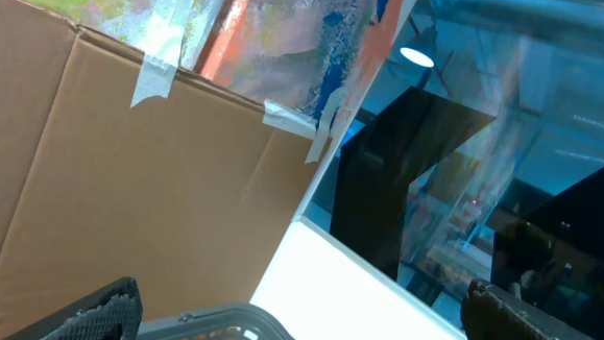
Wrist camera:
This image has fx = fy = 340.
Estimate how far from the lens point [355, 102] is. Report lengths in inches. approx. 34.1 inches
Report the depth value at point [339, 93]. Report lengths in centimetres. approx. 80.0 centimetres
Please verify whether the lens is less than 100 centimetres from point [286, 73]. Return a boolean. true
